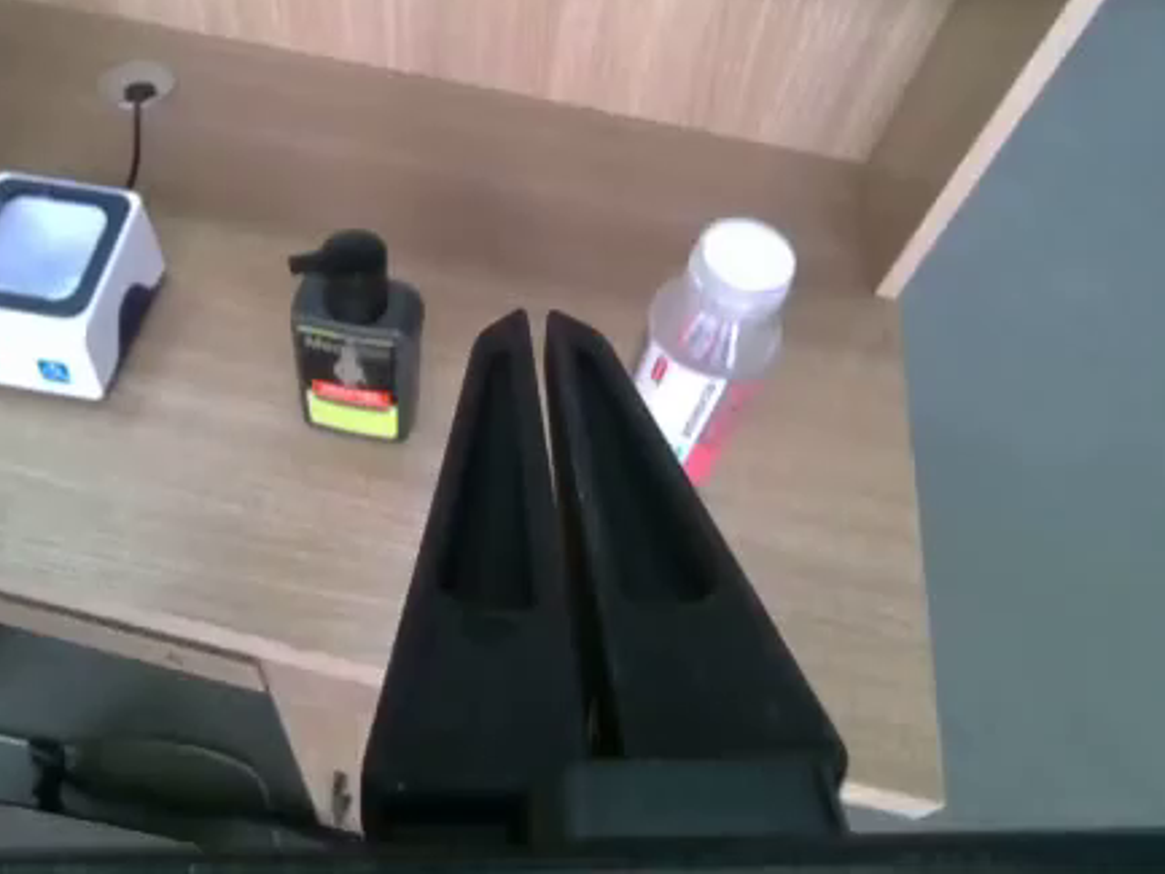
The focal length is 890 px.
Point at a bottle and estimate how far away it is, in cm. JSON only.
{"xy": [711, 350], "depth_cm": 36.5}
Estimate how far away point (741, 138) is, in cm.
70.6
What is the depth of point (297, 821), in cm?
103.6
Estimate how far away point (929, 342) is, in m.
1.54
